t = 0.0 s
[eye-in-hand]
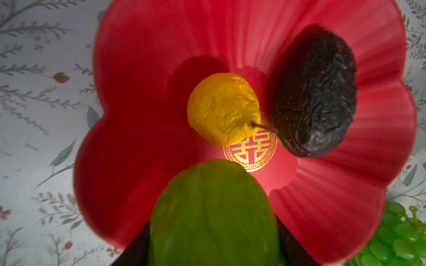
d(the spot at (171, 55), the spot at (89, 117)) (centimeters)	8.6
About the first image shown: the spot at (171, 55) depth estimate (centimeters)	10.3
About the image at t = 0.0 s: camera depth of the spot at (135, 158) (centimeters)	10.6
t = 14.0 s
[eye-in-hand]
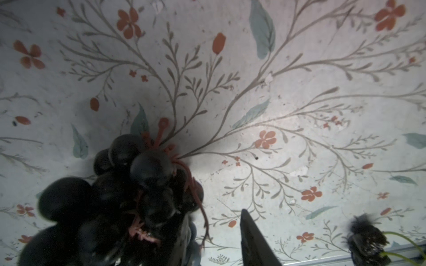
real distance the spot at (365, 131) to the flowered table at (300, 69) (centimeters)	7.1
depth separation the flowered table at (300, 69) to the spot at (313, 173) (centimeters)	3.6
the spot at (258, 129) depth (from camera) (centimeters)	10.5
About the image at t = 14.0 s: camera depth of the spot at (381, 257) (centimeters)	14.9
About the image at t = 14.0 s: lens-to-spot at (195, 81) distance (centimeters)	9.0
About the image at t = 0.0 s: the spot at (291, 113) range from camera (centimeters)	11.2
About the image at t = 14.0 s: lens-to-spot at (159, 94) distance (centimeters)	9.2
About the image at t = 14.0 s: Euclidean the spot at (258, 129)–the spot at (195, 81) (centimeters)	5.3
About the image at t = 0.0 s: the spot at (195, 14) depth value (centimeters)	9.3
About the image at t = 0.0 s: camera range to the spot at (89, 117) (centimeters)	12.3
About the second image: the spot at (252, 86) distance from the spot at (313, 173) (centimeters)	8.9
